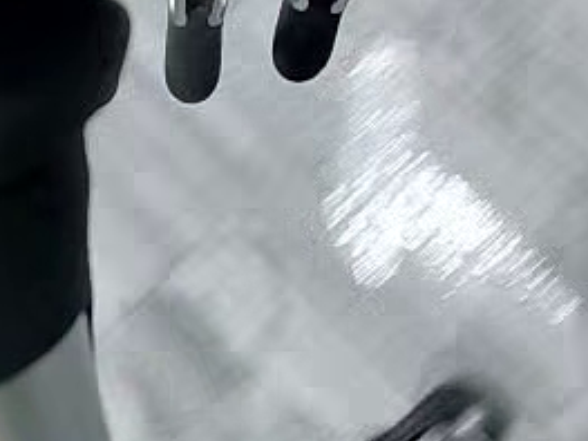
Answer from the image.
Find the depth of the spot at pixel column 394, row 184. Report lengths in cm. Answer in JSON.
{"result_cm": 57.5}

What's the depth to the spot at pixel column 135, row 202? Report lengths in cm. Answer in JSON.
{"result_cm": 57.8}

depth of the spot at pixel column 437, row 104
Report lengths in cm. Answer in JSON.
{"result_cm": 58.0}

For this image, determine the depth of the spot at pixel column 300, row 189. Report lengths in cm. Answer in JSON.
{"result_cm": 57.7}

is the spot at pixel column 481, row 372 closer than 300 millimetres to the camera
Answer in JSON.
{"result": false}

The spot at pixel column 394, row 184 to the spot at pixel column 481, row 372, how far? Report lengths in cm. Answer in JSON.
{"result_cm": 15.8}

